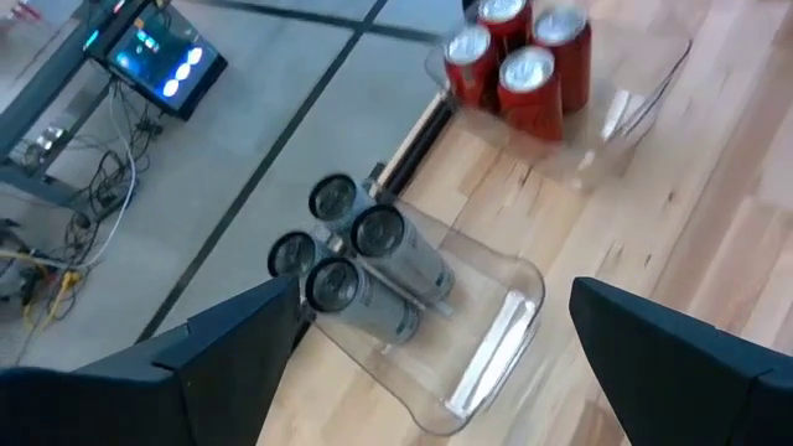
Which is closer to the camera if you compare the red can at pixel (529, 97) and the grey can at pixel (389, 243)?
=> the grey can
